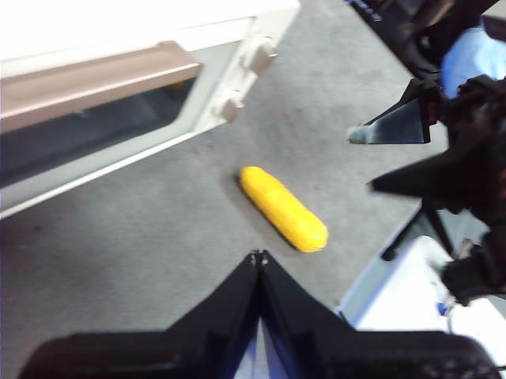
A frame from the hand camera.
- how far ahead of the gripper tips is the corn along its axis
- 0.290 m
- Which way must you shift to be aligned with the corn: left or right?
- right
